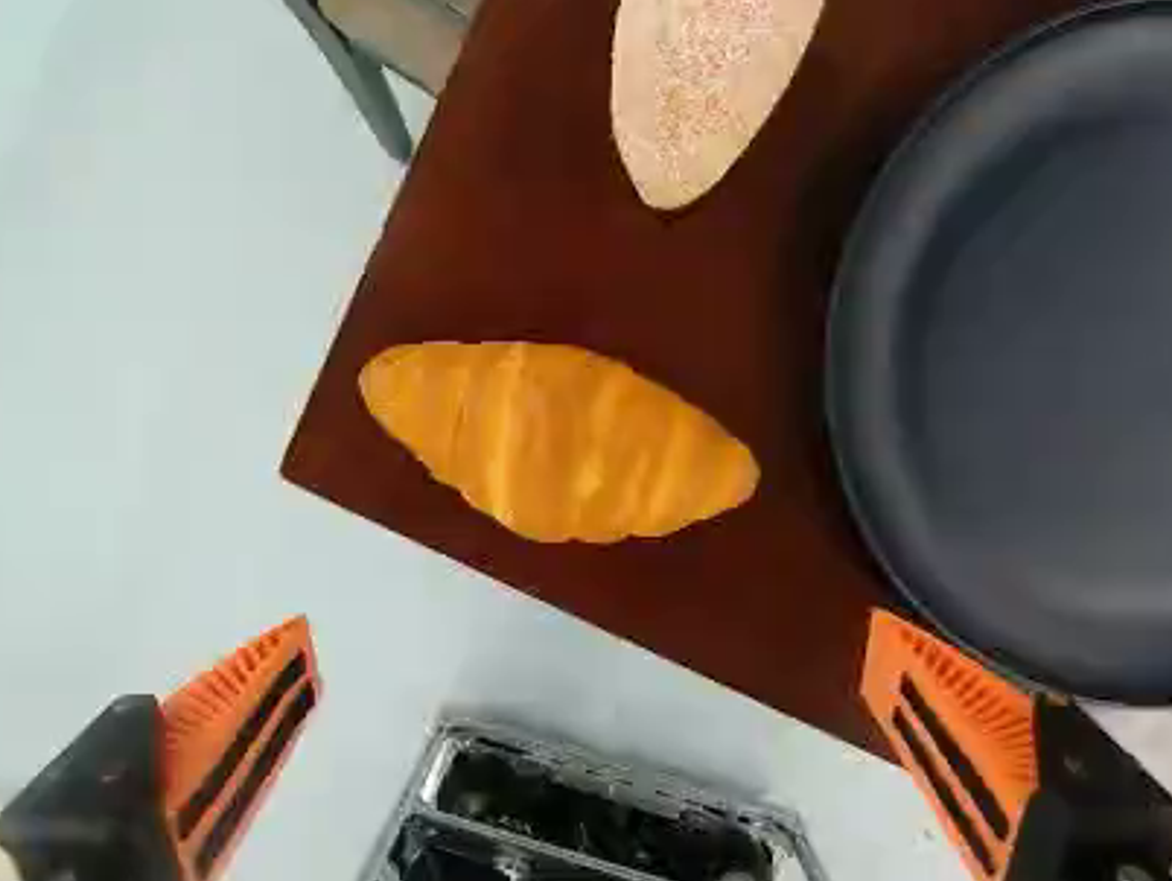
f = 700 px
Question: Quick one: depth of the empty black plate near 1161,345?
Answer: 25.9 cm.

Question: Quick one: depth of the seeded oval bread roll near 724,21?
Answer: 20.0 cm.

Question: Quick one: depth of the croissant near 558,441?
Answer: 22.4 cm.

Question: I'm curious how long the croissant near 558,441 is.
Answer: 12.1 cm.

